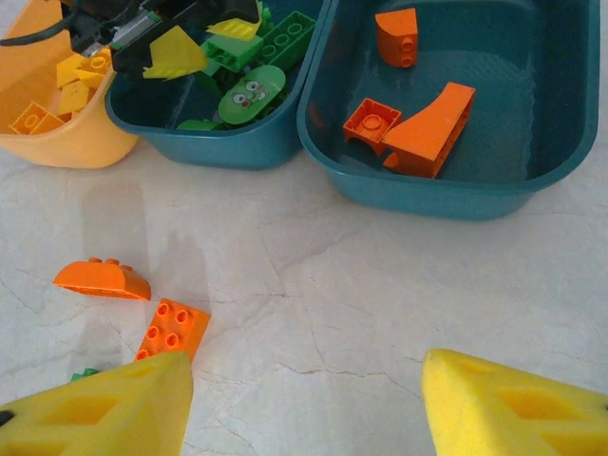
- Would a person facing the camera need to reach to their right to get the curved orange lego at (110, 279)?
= yes
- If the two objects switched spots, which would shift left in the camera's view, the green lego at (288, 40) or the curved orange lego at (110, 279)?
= the green lego
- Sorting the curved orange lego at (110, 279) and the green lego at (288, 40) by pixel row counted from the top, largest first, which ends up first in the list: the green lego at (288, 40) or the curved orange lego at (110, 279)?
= the curved orange lego
